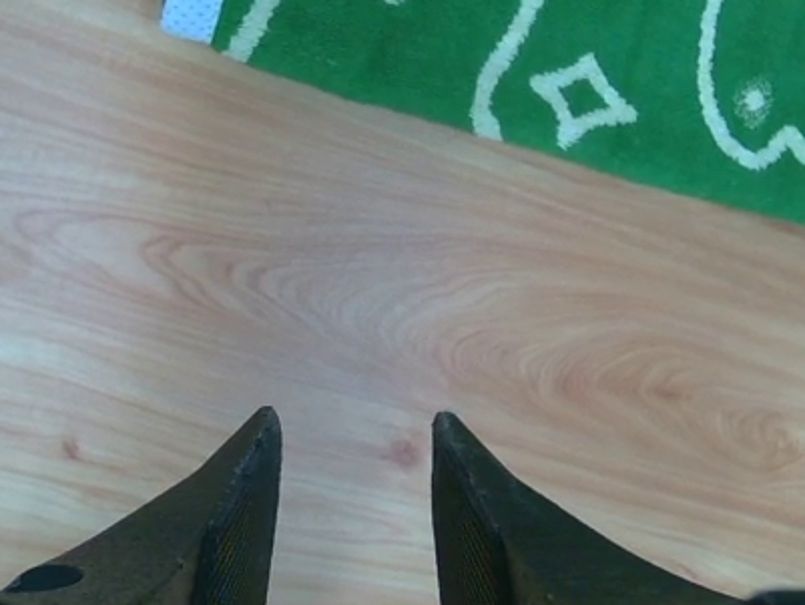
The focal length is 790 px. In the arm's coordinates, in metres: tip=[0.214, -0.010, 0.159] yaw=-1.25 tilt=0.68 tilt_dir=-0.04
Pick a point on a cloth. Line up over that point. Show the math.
Cloth: at (625, 5)
Where the gripper would land: (247, 285)
Error right in the image: about 0.145 m
Error up in the image: about 0.103 m
Image right, in the arm's axes = (cos(yaw), sin(yaw)) = (cos(-1.25), sin(-1.25)) = (0.315, -0.949)
Image up, in the arm's axes = (-sin(yaw), cos(yaw)) = (0.949, 0.315)
Move = error right * image right + error up * image up = 0.145 * (0.315, -0.949) + 0.103 * (0.949, 0.315) = (0.143, -0.105) m
New position = tip + move = (0.214, -0.010) + (0.143, -0.105) = (0.357, -0.115) m
Length of the move = sqrt(0.143^2 + (-0.105)^2) = 0.177 m
Lined up already (within 0.02 m)? 0.177 >= 0.02, so no
